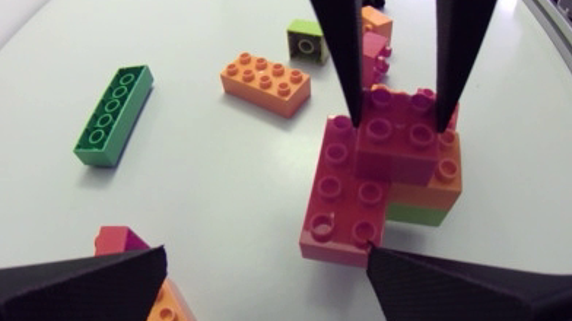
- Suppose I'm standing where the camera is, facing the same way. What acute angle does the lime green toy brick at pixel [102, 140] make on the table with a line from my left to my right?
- 85°
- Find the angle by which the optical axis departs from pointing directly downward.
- 36°
